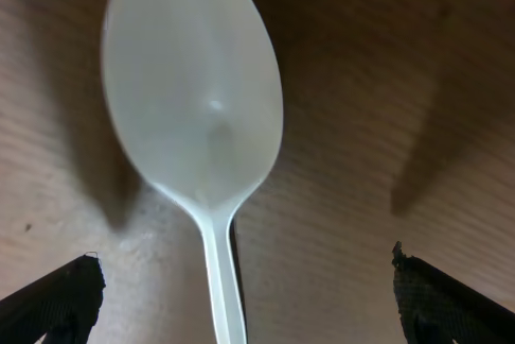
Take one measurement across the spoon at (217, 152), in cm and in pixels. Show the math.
Actual span ≈ 4.0 cm
Edge pixels: (126, 152), (278, 152)
Span in the image = 278 − 126 = 152 px
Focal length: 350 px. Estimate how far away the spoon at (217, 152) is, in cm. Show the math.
Depth = focal length × actual span / span in the image = 350 × 4.0 / 152 = 9.2 cm
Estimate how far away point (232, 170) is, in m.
0.095
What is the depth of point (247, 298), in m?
0.125
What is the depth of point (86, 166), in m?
0.094
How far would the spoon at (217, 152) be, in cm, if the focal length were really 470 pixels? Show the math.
Depth = focal length × actual span / span in the image = 470 × 4.0 / 152 = 12.4 cm
